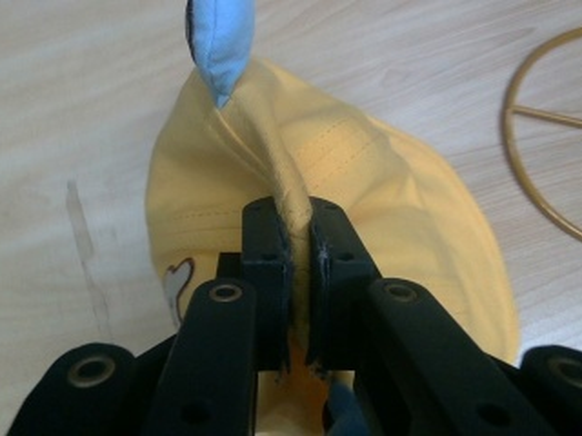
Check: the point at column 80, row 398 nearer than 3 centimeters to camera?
No.
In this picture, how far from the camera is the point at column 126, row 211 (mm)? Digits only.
245
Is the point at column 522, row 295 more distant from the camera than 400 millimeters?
No.
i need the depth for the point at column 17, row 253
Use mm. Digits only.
235
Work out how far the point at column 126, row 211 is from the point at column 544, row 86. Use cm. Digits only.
28.7
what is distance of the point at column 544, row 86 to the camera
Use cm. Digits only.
27.6
